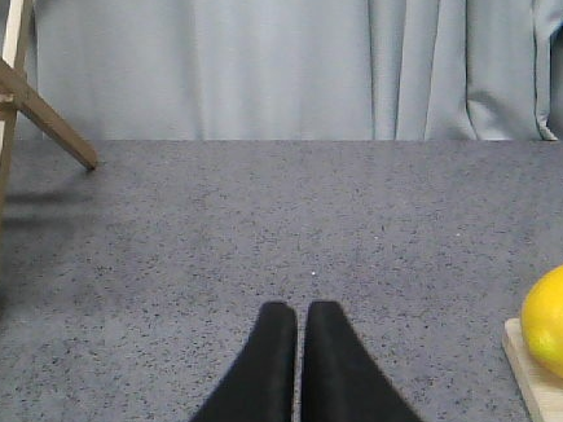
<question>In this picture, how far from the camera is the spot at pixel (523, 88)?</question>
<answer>68 cm</answer>
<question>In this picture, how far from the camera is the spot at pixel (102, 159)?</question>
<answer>68 cm</answer>
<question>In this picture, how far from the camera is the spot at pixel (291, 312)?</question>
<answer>11 cm</answer>
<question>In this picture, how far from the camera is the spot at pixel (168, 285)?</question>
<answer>50 cm</answer>
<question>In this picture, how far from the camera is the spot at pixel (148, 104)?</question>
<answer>71 cm</answer>
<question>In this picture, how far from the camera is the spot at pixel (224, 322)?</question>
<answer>46 cm</answer>
